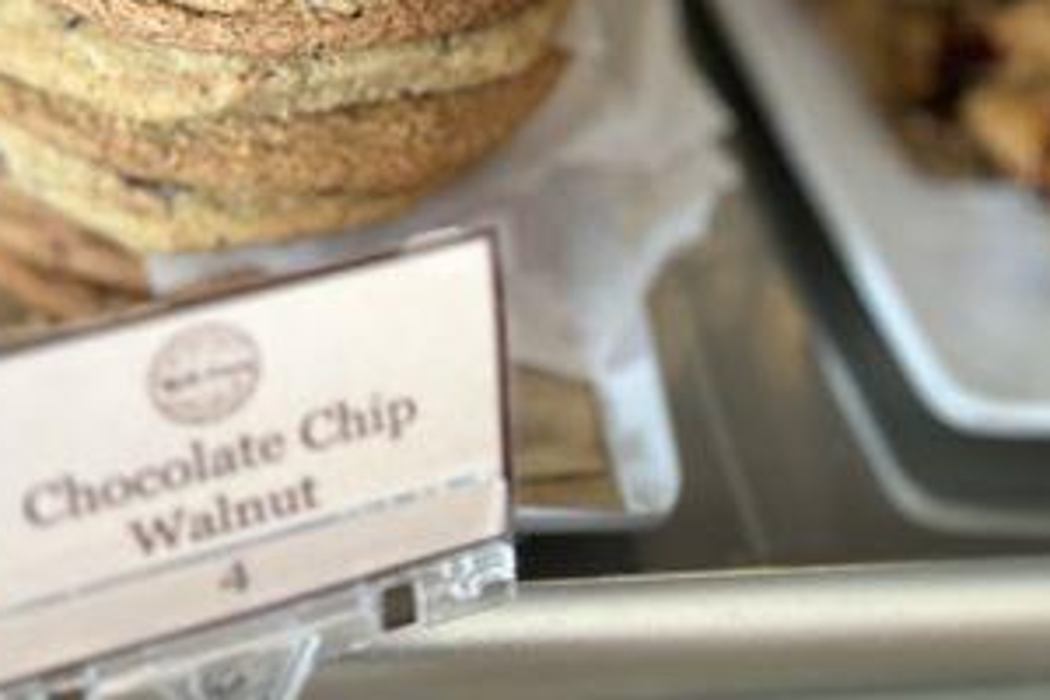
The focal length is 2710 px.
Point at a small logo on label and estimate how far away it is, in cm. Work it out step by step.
Location: (204, 372)
Opposite edges: (152, 400), (260, 348)
Span in pixels = √((260 - 152)² + (400 - 348)²) = 120 px
Actual span ≈ 1.4 cm
Distance = focal length × actual span / span in pixels = 2710 × 1.4 / 120 = 31.6 cm
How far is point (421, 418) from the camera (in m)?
0.334
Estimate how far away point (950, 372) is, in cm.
42.6
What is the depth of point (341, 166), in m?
0.394
